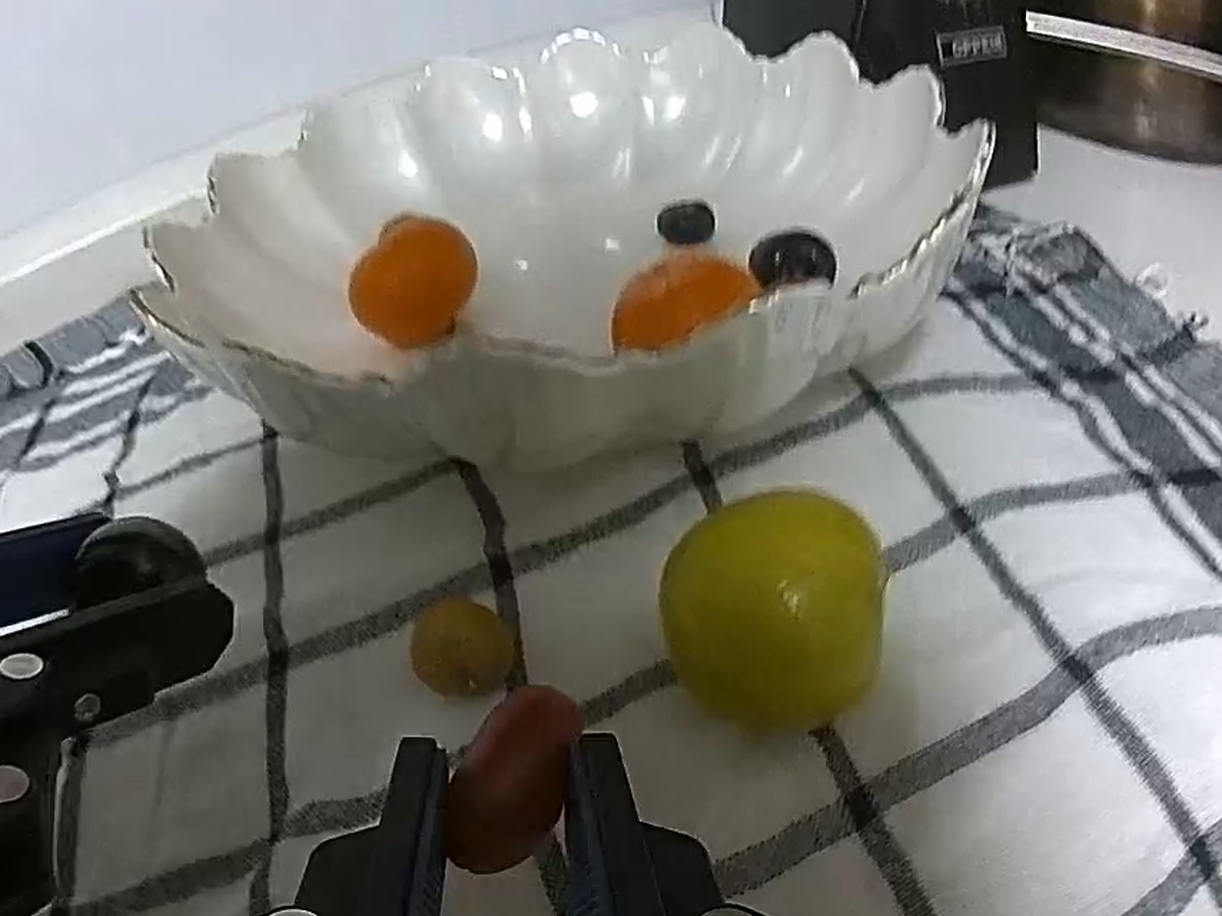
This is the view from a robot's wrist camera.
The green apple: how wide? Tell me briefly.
The width of the green apple is 4.3 centimetres.
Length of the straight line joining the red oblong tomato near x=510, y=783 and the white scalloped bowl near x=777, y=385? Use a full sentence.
As the crow flies, the red oblong tomato to the white scalloped bowl is 12.7 centimetres.
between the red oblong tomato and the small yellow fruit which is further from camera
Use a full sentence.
Between the red oblong tomato and the small yellow fruit, the more distant from the lens is the small yellow fruit.
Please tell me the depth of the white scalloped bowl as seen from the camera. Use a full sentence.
The distance from the camera to the white scalloped bowl is 20.3 centimetres.
